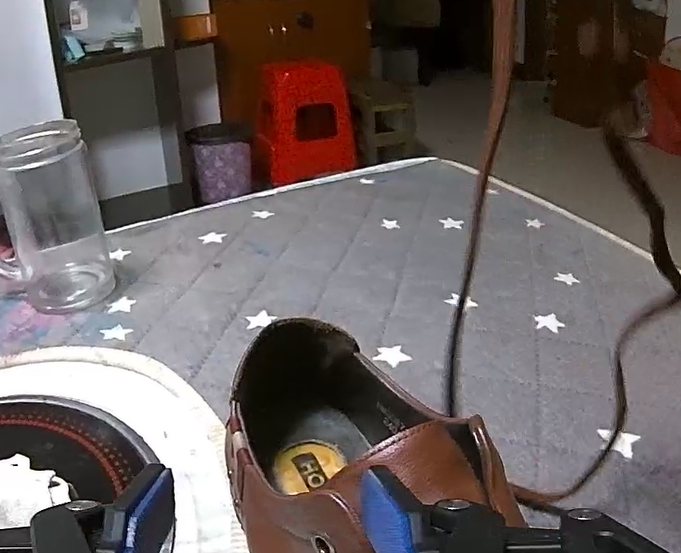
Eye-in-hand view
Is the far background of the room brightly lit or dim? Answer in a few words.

Mostly dim

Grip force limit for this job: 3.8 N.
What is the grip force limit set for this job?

3.8 N

Can you see whether the point at column 501, row 387 or the star-patterned table located at column 590, row 289 is farther from the camera?

Given the point at column 501, row 387 and the star-patterned table located at column 590, row 289, the farther one from the lens is the star-patterned table located at column 590, row 289.

What distance separates the point at column 507, row 467 from the camera (m)? Roughly is fine.

The camera depth at the point at column 507, row 467 is 0.3 meters.

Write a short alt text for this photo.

Gripper at a brown shoe with long lace

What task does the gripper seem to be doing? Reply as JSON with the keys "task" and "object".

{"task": "handling a shoe and its lace", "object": "brown shoe"}

